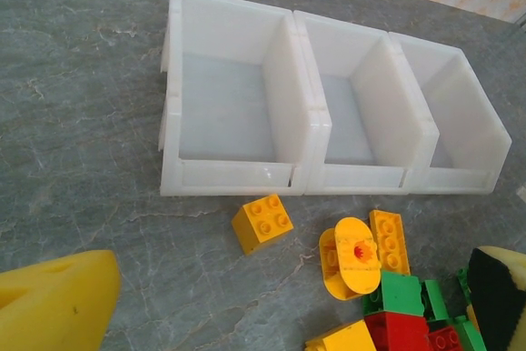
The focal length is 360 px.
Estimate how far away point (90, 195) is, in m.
0.273
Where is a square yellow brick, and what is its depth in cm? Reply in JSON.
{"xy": [261, 222], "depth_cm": 27.3}
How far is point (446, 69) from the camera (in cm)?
46.5
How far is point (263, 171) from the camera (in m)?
0.293
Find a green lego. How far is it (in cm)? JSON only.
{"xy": [396, 295], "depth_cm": 29.2}
